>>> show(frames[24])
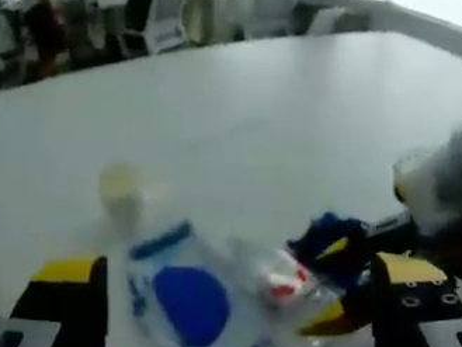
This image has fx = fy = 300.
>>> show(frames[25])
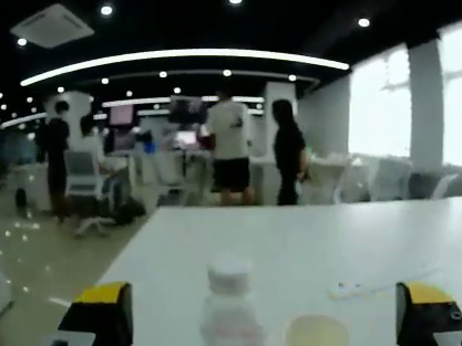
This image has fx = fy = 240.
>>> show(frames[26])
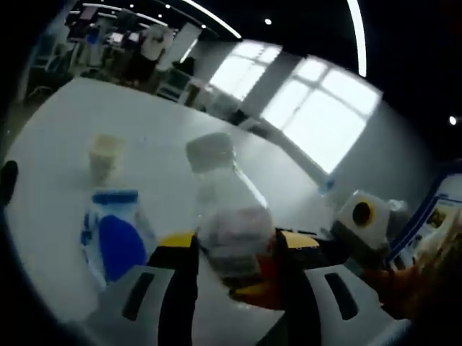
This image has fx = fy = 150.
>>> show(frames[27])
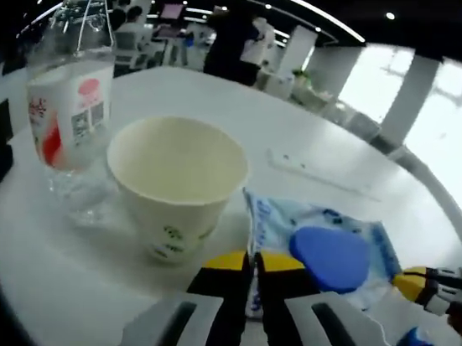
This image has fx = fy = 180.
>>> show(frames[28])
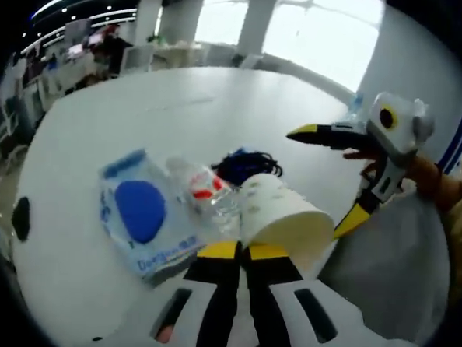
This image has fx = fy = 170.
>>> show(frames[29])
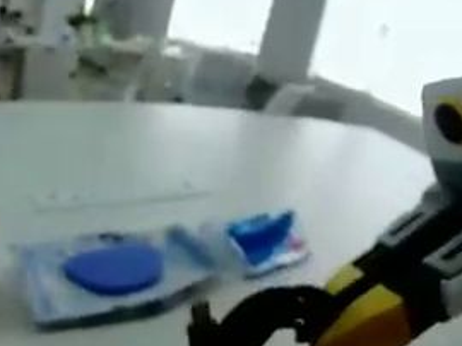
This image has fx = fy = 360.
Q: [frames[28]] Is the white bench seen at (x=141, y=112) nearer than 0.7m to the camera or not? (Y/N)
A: Y
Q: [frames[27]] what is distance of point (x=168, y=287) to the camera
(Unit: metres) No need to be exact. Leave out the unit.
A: 0.10
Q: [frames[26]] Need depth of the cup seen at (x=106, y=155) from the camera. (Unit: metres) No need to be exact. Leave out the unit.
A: 0.20
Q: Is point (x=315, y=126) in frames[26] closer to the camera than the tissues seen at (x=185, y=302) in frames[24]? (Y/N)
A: N
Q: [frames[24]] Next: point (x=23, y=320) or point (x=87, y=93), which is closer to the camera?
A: point (x=23, y=320)
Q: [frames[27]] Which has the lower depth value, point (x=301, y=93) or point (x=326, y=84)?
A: point (x=301, y=93)
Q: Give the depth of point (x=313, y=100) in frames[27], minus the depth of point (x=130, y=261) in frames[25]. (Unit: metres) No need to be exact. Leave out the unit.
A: 2.16
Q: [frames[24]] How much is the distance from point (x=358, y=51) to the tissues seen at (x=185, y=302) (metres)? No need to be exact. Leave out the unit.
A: 1.29
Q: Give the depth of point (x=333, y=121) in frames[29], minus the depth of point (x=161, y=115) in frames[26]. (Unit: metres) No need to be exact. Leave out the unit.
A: 2.07
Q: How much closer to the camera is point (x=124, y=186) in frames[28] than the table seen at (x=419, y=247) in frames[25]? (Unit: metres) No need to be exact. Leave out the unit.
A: 0.23
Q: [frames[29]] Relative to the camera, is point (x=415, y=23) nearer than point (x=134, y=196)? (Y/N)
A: N
